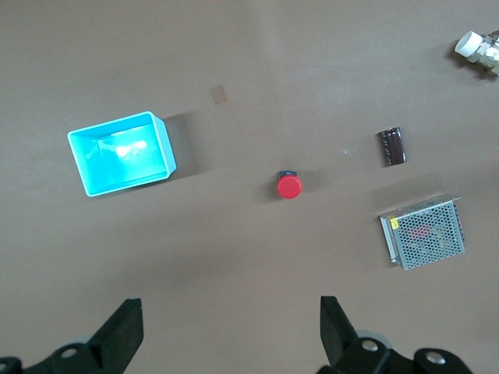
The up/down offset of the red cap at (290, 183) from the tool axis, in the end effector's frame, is 4.5 cm up.
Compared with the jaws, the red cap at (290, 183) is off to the right.
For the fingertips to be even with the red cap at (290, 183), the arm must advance 31.9 cm.
